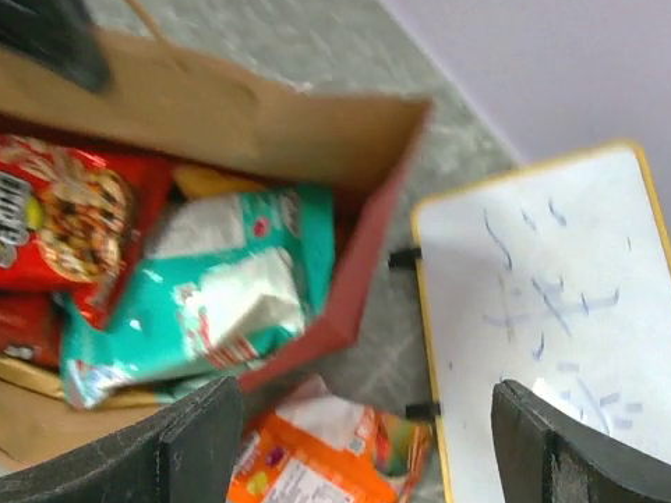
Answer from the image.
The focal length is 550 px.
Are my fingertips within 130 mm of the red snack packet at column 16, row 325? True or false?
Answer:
False.
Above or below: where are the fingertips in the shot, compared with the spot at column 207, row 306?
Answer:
Below.
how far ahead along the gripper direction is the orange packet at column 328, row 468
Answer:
100 mm.
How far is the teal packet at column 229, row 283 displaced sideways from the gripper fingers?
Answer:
Left by 90 mm.
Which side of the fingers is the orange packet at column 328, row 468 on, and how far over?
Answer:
Left by 43 mm.
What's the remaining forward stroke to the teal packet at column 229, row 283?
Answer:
141 mm.
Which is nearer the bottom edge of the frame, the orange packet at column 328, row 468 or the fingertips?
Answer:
The orange packet at column 328, row 468.
